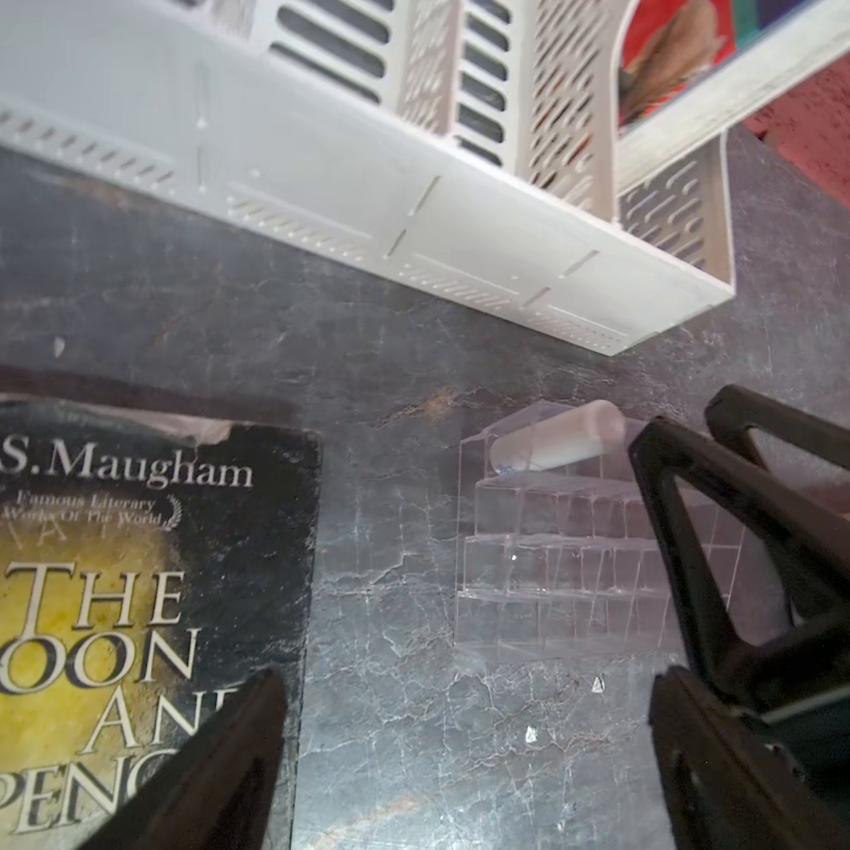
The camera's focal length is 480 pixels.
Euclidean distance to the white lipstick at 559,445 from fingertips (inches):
4.1
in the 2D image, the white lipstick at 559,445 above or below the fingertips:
above
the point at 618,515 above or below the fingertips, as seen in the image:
above
